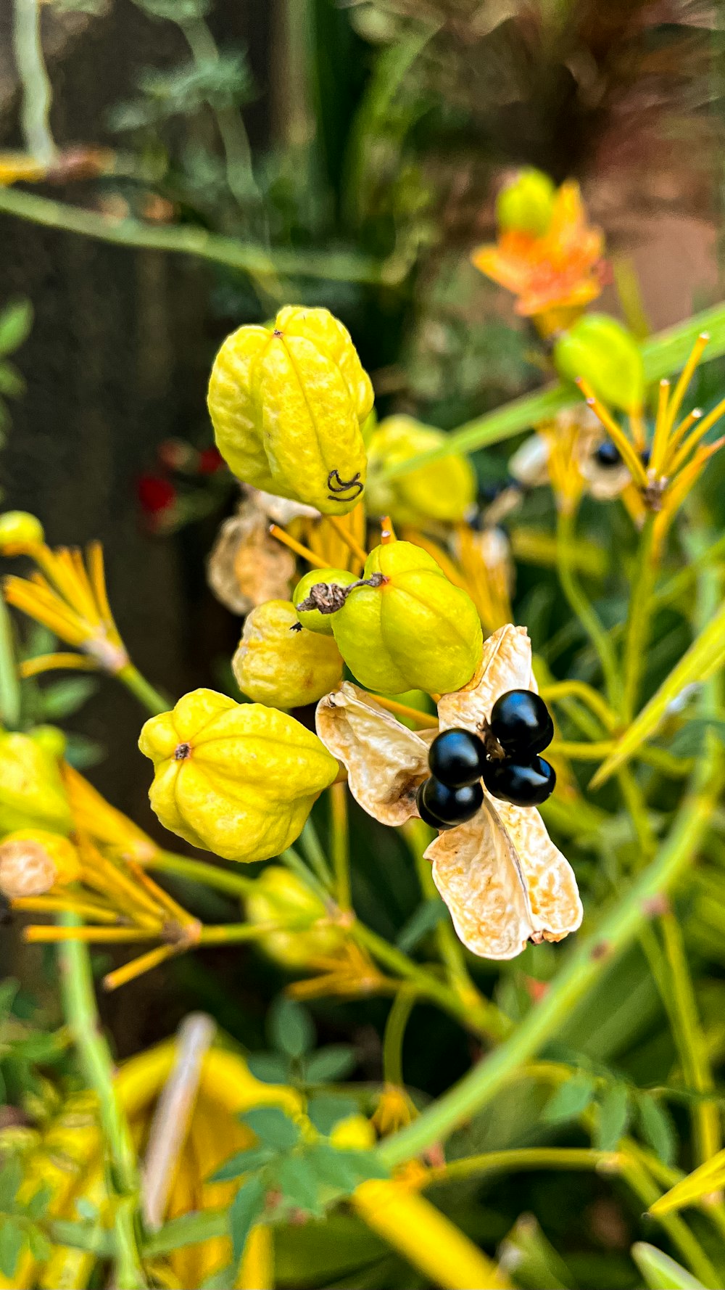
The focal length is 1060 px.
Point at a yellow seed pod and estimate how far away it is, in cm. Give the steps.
Pixel: (293, 408)
Edge pixels: (280, 310), (327, 514)
Size in pixels = sqrt((327 - 280)^2 + (514 - 310)^2) = 209 px
Actual size ≈ 2.0 cm
Distance = focal length * actual size / size in pixels = 1060 * 2.0 / 209 = 10.1 cm
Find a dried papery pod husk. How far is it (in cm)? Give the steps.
Pixel: (501, 836)
Edge pixels: (488, 640), (511, 958)
Size in pixels = sqrt((511 - 488)^2 + (958 - 640)^2) = 319 px
Actual size ≈ 2.9 cm
Distance = focal length * actual size / size in pixels = 1060 * 2.9 / 319 = 9.6 cm
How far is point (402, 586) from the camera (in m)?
0.093
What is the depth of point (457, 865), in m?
0.100
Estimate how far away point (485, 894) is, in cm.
9.7
